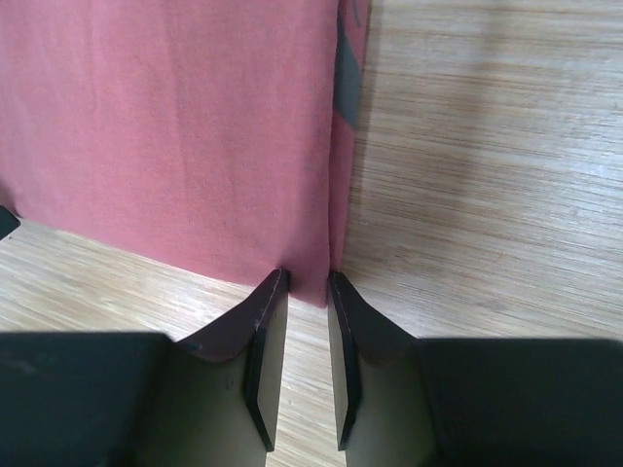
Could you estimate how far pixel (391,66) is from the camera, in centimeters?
10.8

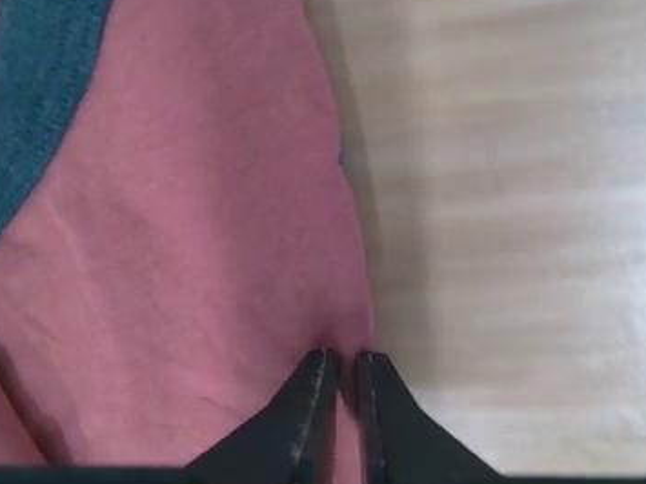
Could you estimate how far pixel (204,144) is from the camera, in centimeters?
13.9

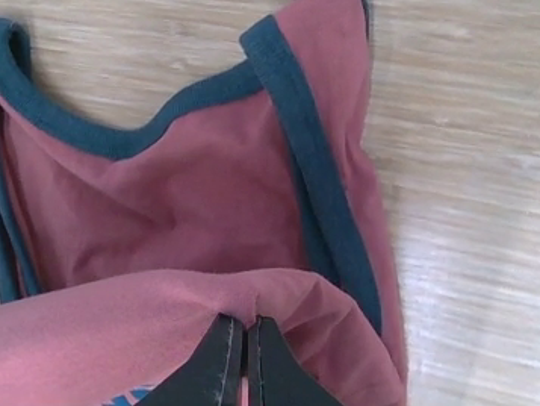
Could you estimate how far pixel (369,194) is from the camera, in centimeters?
26.3

